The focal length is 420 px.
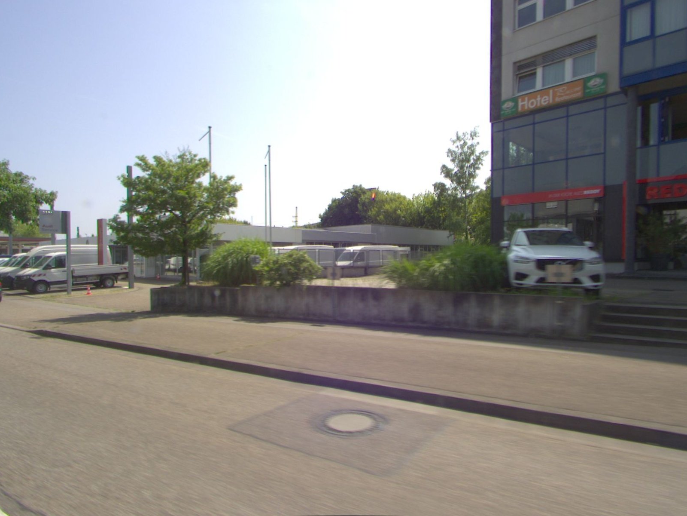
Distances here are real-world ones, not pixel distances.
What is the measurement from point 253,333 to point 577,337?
6.34 meters

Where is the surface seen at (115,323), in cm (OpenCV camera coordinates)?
(-591, 162, 1094)

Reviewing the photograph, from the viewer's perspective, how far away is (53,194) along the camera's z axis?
25.9 metres

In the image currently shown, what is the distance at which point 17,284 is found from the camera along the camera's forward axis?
80.0 feet

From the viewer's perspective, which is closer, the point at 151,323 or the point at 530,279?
the point at 530,279

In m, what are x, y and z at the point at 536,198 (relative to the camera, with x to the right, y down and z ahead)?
(9.14, -2.69, 19.87)

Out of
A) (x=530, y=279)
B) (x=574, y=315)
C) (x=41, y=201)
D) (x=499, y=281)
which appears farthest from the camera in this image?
(x=41, y=201)

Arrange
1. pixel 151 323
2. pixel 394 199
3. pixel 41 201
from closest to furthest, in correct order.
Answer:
1. pixel 151 323
2. pixel 41 201
3. pixel 394 199

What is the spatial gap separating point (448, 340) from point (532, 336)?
166cm

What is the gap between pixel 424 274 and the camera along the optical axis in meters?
9.62

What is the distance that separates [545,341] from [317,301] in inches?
215

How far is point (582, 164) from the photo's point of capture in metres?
18.6

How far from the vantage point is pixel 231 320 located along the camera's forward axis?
37.0 feet

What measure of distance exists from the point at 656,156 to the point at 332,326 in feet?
50.5

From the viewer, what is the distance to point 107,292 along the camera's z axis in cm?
2435

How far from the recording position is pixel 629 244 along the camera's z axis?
16.2 m

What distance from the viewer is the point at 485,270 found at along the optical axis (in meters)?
9.83

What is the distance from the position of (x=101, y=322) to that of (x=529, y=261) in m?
10.7

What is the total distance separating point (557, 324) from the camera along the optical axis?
7823 millimetres

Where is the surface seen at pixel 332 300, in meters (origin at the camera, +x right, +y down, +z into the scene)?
(-0.26, 1.05, 10.64)

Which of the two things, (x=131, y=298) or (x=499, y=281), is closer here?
(x=499, y=281)

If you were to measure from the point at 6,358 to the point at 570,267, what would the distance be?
10.0 meters

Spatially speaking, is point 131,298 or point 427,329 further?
point 131,298
